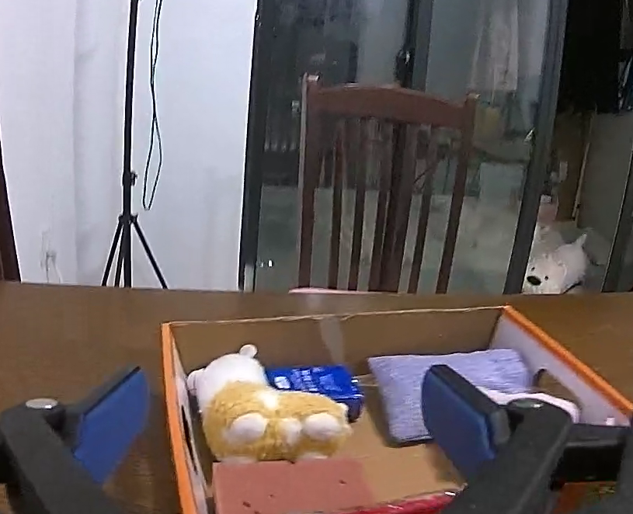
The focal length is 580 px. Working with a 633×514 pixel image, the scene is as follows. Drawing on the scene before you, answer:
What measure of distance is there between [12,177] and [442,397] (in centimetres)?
136.3

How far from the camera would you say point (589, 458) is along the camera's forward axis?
9.0cm

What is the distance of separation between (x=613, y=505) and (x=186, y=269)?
2052mm

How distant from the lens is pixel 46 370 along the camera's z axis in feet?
1.59

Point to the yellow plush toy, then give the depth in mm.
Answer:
(270, 418), 391 mm

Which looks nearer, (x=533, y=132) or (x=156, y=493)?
(x=156, y=493)

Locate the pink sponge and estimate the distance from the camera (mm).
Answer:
(290, 487), 345 mm

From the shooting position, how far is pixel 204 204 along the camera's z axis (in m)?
1.98

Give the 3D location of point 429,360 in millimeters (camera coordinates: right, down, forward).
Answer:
(102, 93, 508)

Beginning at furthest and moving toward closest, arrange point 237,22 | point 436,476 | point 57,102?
point 237,22, point 57,102, point 436,476

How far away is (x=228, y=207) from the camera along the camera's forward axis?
6.605 ft

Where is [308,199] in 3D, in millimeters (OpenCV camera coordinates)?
(-18, -130, 1320)

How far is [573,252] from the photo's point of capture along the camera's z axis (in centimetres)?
273.7

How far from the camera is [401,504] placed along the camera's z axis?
0.970ft

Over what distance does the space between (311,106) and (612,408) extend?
3.282ft

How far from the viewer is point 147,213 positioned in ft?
6.37

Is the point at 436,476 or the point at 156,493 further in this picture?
the point at 436,476

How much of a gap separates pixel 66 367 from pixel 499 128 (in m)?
2.07

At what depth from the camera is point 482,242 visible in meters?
2.38

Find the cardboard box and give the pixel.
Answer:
(561,363)
